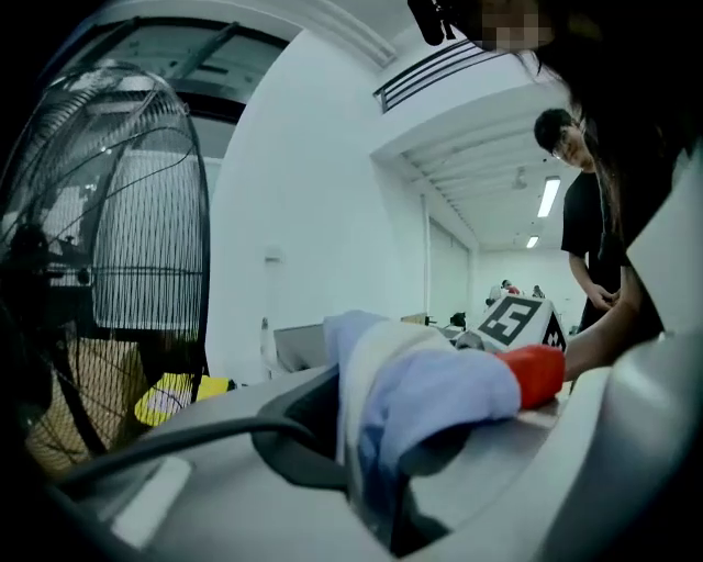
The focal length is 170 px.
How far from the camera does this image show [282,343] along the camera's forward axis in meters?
0.569

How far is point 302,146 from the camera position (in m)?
0.985

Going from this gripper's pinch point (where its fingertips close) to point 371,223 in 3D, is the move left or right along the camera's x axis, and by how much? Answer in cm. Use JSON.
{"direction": "right", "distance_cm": 14.6}

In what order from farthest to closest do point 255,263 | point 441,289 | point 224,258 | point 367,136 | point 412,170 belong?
point 441,289
point 412,170
point 367,136
point 255,263
point 224,258

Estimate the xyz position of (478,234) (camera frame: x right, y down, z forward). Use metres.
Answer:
(3.475, -1.383, 3.939)

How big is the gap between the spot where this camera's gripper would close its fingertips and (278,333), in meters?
0.651

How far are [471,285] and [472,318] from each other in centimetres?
105.6

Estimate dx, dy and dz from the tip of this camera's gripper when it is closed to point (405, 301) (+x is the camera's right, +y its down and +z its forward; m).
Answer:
(0.577, 0.156, 1.741)

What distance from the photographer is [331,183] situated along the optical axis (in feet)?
3.818

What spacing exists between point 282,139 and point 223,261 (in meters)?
0.922

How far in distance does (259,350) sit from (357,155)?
1.786 m

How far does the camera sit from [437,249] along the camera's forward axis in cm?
292.3

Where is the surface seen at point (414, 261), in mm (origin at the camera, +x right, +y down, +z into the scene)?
(742, -268, 1985)

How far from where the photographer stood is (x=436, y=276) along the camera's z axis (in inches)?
112.73

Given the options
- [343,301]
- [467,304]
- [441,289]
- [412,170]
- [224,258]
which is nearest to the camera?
[224,258]

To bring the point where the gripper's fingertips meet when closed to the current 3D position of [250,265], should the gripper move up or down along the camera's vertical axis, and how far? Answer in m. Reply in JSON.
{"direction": "up", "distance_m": 0.154}

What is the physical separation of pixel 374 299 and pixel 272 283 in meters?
0.883

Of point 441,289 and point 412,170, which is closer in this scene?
point 412,170

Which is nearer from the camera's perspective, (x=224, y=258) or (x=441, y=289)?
(x=224, y=258)

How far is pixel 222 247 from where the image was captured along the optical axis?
71.6cm

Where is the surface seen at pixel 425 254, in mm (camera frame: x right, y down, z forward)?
(986, -408, 2191)

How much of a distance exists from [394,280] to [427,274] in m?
0.767

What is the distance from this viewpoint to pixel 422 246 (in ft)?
7.030

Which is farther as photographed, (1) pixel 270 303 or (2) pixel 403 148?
(2) pixel 403 148

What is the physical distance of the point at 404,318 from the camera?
180.9cm

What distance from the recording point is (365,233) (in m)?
1.406

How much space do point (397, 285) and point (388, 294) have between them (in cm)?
17.6
